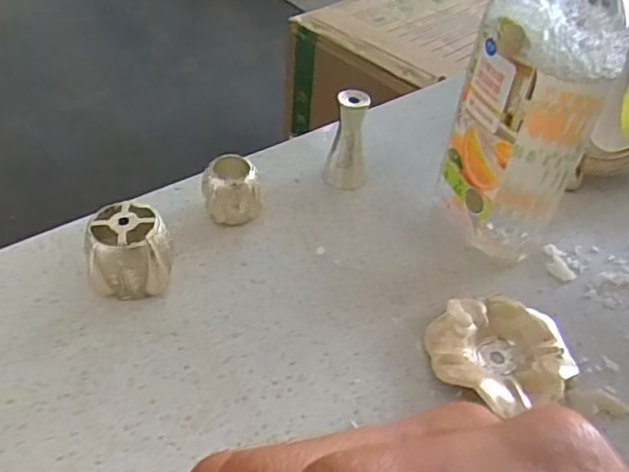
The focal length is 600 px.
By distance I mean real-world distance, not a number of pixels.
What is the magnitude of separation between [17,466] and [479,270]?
0.784 feet

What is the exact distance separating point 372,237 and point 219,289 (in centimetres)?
9.4

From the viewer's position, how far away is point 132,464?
237 millimetres

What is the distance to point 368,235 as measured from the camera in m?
0.34

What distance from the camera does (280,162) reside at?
385mm

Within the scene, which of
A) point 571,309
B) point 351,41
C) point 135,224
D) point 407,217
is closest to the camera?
point 135,224

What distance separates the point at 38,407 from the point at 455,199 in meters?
0.23

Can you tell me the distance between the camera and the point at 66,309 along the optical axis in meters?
0.29

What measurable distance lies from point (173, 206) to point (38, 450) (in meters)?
0.15

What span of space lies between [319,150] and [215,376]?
0.18 m

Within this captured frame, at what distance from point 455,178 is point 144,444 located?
8.10 inches

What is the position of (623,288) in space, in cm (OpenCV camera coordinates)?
(16.7, 2.9, 32.2)

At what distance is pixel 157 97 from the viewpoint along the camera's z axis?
6.920ft

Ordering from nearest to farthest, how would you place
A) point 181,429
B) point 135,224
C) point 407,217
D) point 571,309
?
point 181,429
point 135,224
point 571,309
point 407,217

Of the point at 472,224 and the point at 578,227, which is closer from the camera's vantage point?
the point at 472,224

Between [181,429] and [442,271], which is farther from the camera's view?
[442,271]

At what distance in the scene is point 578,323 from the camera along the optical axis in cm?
30.4

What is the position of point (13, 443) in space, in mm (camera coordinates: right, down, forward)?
(-119, 82, 239)

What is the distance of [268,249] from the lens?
0.33 metres

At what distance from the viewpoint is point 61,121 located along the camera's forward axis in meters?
1.95

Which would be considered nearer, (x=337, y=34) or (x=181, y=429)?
(x=181, y=429)

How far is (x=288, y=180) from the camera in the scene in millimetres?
373

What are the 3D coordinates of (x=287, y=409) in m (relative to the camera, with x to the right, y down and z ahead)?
(-0.012, 0.075, 0.259)
